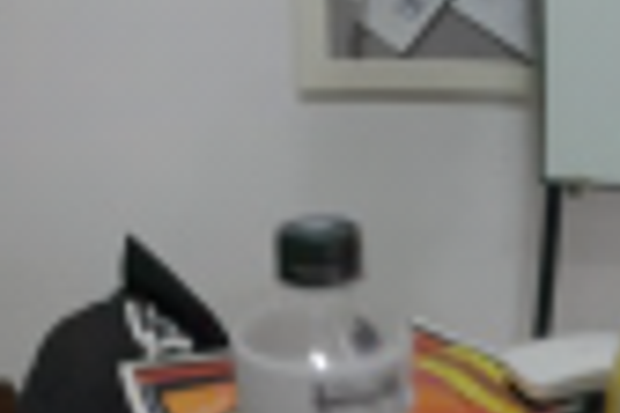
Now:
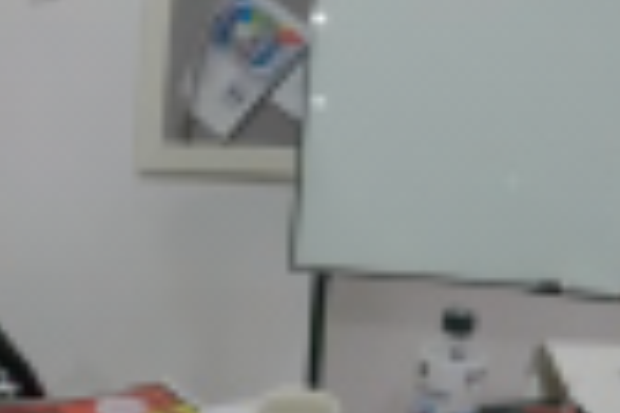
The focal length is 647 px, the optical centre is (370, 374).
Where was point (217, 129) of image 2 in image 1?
[393, 41]
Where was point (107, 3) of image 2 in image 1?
out of view
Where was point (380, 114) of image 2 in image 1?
out of view
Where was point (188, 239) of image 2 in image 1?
[363, 171]
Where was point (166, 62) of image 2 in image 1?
out of view
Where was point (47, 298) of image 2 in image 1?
[193, 249]
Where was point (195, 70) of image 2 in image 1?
out of view
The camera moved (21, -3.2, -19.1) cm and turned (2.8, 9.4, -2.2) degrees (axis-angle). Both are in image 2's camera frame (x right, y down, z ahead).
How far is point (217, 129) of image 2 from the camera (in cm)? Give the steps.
Match in image 1: (393, 41)
Lens distortion: too large to triangulate
Depth by eye ≈ 128.1 cm
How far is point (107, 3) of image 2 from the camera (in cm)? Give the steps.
Match in image 1: out of view, so can't triangulate
Depth by eye ≈ 115.5 cm
